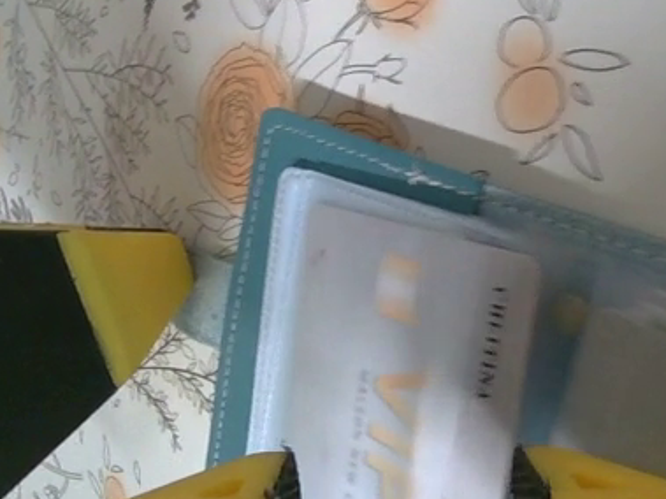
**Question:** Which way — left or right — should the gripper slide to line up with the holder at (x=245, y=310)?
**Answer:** Left

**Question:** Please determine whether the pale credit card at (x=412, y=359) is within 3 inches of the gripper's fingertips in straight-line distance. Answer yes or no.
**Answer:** Yes

